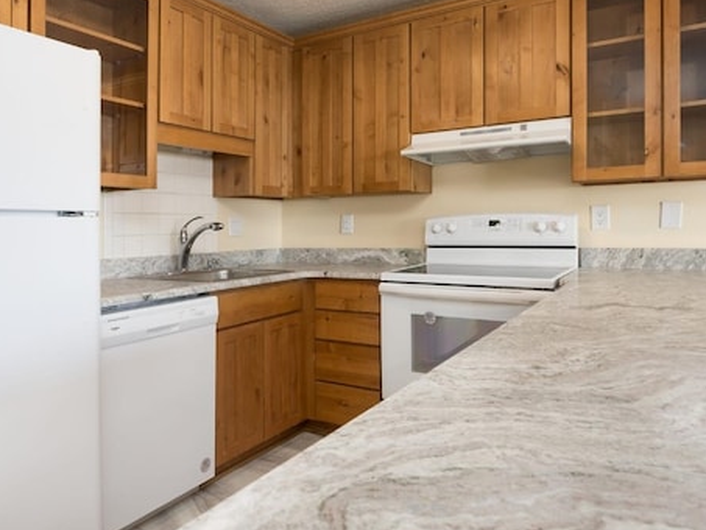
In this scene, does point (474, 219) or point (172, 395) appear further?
point (474, 219)

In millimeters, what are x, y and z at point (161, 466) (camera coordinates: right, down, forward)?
(-707, 741, 1927)

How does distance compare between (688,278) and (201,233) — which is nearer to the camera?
(688,278)

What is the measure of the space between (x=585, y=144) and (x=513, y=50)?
562mm

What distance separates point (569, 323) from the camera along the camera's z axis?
1.05 meters

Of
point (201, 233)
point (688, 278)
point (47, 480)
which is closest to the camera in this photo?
point (47, 480)

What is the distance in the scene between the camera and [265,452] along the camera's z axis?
2.54 m

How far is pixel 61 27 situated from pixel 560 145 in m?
2.16

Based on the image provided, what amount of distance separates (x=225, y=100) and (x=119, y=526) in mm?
1899

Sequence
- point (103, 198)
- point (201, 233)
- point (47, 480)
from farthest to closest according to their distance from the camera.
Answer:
point (201, 233), point (103, 198), point (47, 480)

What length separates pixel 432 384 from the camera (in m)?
0.65

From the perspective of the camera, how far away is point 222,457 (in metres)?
2.23

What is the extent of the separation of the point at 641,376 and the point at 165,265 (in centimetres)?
236

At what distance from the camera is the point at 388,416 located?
54 cm

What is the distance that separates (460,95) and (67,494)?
7.36 feet

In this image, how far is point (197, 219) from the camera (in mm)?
2698

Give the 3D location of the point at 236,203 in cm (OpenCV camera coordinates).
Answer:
(-70, -37, 306)

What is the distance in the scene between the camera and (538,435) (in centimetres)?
49

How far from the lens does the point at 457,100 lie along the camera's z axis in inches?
98.8

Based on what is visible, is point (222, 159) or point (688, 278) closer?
point (688, 278)

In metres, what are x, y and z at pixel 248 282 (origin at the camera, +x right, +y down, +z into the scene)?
(-0.46, 0.08, 2.28)

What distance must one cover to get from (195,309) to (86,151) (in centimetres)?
77

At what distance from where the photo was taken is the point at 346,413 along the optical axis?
2632 mm
